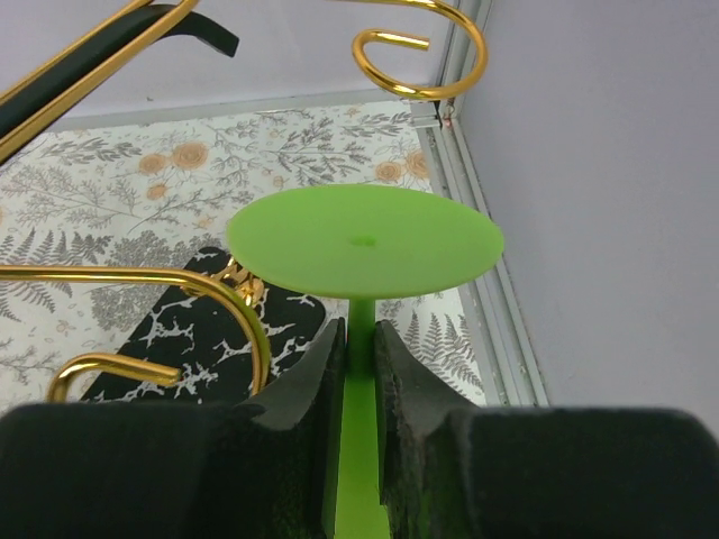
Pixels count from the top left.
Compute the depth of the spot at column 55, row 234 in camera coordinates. 0.44 m
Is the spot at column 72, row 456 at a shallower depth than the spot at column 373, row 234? Yes
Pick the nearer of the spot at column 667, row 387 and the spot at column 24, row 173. The spot at column 667, row 387
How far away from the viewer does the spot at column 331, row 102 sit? 0.53 m
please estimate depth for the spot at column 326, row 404 0.08 m
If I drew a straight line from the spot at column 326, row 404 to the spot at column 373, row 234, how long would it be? 0.05 m
